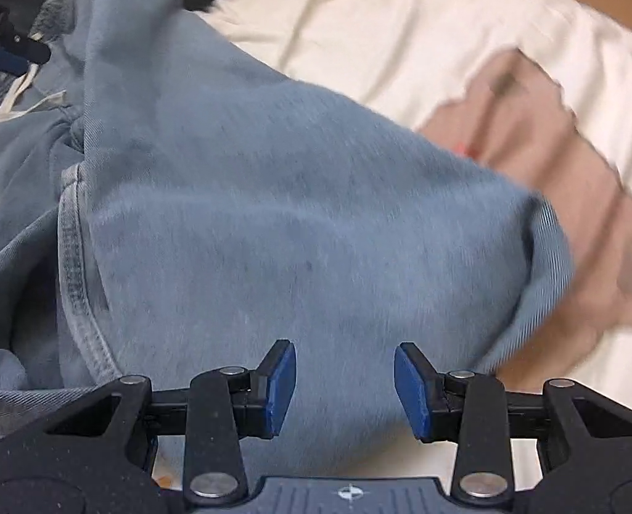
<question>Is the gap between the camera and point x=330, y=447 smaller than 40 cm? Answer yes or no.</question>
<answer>yes</answer>
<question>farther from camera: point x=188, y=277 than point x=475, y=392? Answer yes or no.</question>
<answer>yes</answer>
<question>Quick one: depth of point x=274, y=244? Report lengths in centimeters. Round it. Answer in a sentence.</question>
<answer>It's roughly 24 cm from the lens.</answer>
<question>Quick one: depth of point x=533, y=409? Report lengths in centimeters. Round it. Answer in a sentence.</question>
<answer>I'd estimate 8 cm.</answer>
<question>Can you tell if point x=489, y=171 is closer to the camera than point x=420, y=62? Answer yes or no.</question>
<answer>yes</answer>
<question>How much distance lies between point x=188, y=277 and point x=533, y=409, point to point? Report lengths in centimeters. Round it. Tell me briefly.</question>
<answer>Best guess: 19 cm.</answer>
